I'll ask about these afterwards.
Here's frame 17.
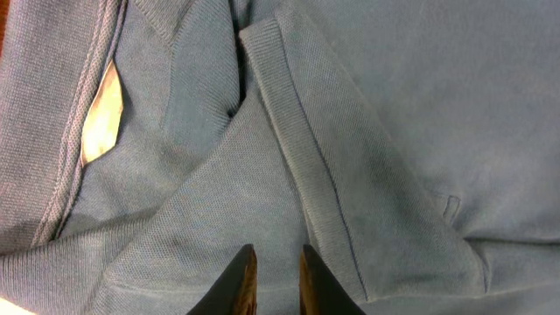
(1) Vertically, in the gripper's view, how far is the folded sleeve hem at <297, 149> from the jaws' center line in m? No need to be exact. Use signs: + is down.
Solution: -0.01
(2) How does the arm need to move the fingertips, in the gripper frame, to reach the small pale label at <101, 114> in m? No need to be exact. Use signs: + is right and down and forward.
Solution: (-0.08, -0.03, 0.06)
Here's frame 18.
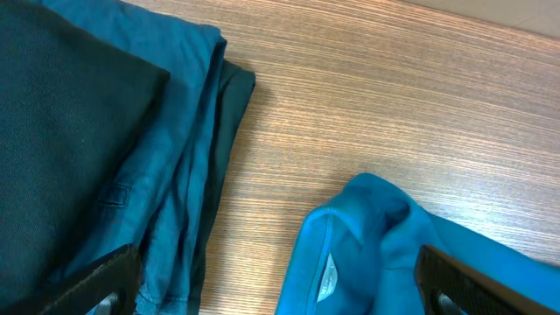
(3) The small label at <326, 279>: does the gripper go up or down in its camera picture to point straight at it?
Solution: down
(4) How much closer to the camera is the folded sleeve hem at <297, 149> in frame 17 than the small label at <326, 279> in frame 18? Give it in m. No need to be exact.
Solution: 0.11
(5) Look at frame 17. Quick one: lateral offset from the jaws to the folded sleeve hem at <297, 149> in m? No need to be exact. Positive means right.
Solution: 0.01
